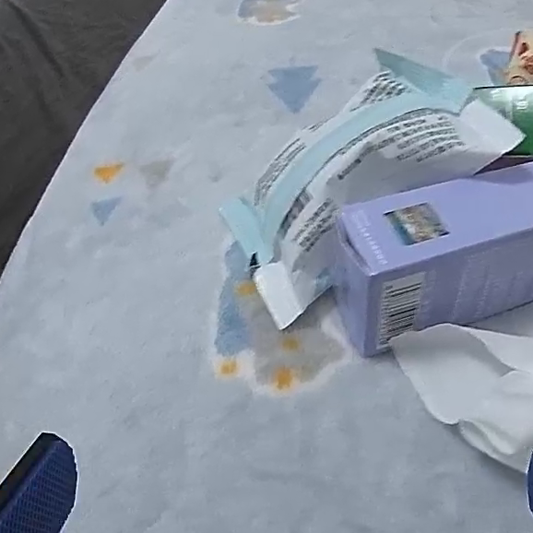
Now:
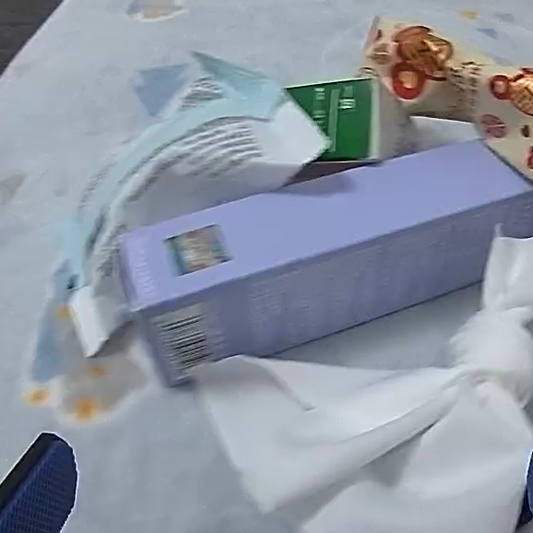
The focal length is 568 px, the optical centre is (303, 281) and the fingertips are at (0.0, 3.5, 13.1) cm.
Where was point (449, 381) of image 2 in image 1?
out of view
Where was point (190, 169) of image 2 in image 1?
[398, 152]
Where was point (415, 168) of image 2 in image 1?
out of view
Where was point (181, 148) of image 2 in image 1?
[388, 133]
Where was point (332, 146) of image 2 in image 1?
[524, 139]
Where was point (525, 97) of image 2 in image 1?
out of view
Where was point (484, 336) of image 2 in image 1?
out of view
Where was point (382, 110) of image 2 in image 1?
out of view
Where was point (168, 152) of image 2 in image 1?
[375, 136]
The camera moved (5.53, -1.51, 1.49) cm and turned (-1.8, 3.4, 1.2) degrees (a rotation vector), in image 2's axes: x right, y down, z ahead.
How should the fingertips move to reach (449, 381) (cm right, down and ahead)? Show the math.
Match in image 1: out of view, so can't triangulate
Estimated depth ~ 15.3 cm
Right of the camera ~ 4.1 cm
Down from the camera ~ 2.8 cm
From the fingertips = (right, down, depth) - fingertips = (4.1, 2.8, 15.3) - (0.0, 3.5, 13.1) = (4.1, -0.7, 2.2) cm
Between the fingers? no
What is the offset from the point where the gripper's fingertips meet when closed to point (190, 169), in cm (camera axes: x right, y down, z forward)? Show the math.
Match in image 1: (398, 152)
Lens distortion: small
Corrected for the turn = (398, 152) rotated by (1.8, -3.4, -1.2) degrees = (361, 133)
Shift in x = 361 - 190 = 171 px
Pixels from centre = 361 - 303 = 58 px
Depth = (focal length * move right - pixels from centre * move ahead) / shift = (568 * 5.53 - 58 * 1.49) / 171 = (3141.04 - 86.42) / 171 = 3054.62 / 171 = 17.9 cm
Right of the camera ~ -3.7 cm
Down from the camera ~ -3.6 cm
From the fingertips = (right, down, depth) - fingertips = (-3.7, -3.6, 17.9) - (0.0, 3.5, 13.1) = (-3.7, -7.1, 4.8) cm
Between the fingers? no
